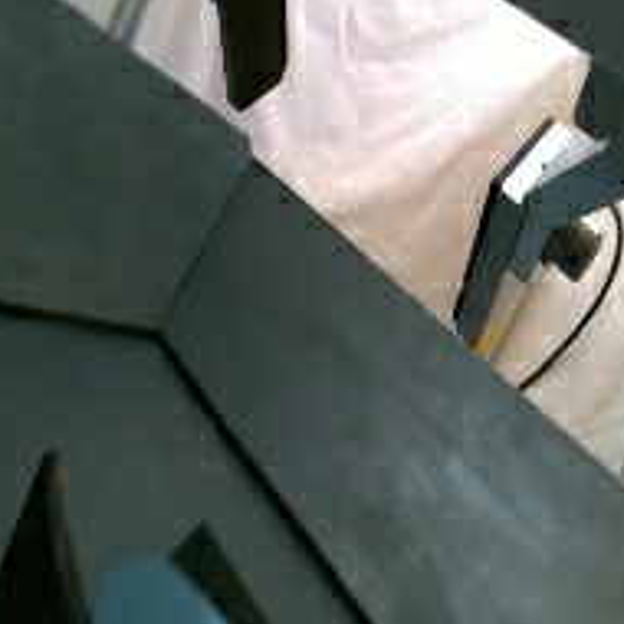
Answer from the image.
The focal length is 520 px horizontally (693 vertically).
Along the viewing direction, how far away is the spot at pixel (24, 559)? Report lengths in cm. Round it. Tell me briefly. The camera is 17 centimeters from the spot at pixel (24, 559).
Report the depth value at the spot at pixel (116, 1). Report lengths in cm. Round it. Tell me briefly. 92 centimeters or so.
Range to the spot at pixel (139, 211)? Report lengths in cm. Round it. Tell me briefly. Roughly 47 centimeters from the viewpoint.
